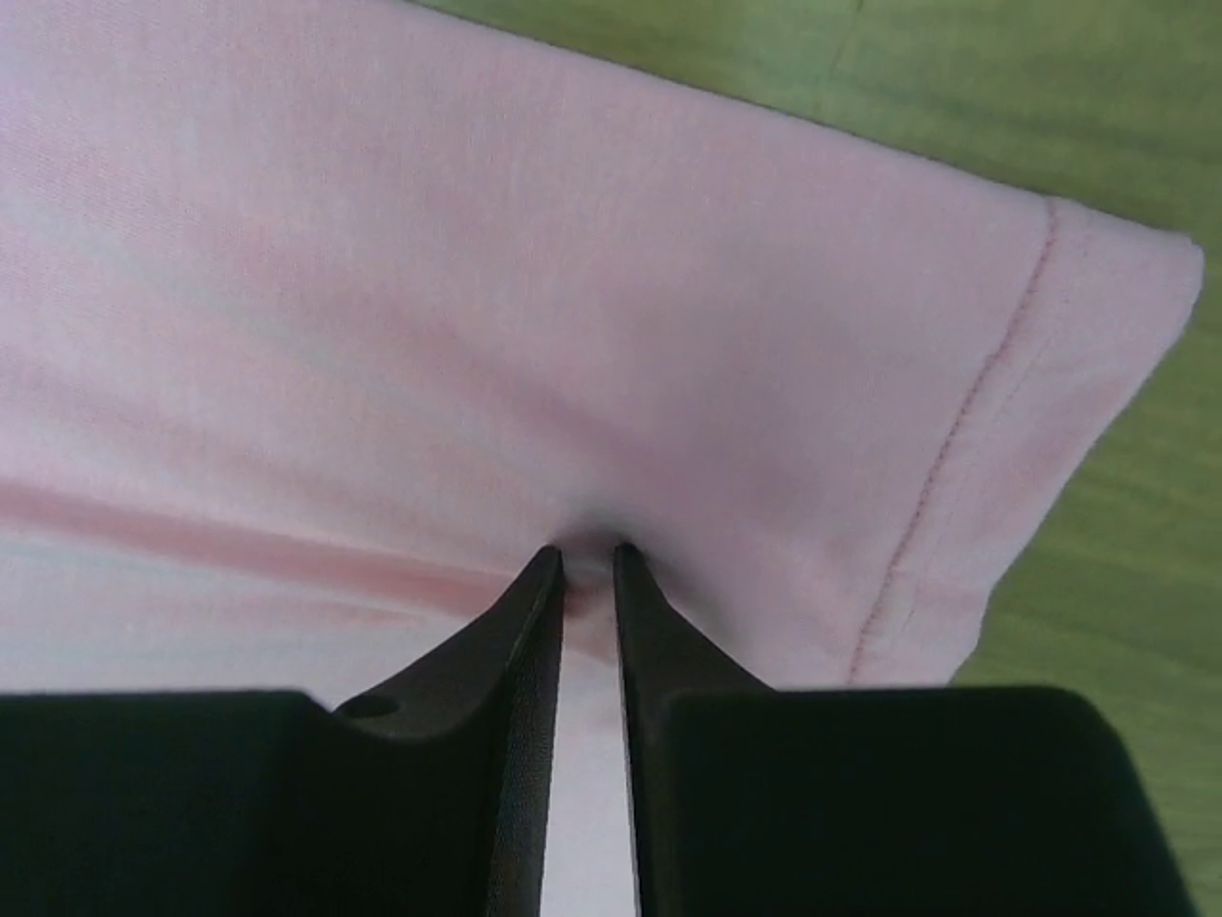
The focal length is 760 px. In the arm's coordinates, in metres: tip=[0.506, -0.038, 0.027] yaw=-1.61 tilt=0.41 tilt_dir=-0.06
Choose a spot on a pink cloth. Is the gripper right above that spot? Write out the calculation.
Pink cloth: pixel (392, 297)
Going straight down, the gripper lands at: (588, 555)
Offset right in the picture ≈ -0.031 m
Offset up in the picture ≈ 0.053 m
Picture right, in the arm's axes = (cos(yaw), sin(yaw)) = (cos(-1.61), sin(-1.61)) = (-0.039, -0.999)
Picture up, in the arm's axes = (-sin(yaw), cos(yaw)) = (0.999, -0.039)
Move = offset right × picture right + offset up × picture up = -0.031 × (-0.039, -0.999) + 0.053 × (0.999, -0.039) = (0.054, 0.029) m
Target = tip + move = (0.506, -0.038) + (0.054, 0.029) = (0.560, -0.009) m
Distance to move = √(0.054² + 0.029²) = 0.061 m
Lined up (within 0.02 m)? 0.061 ≥ 0.02, so no
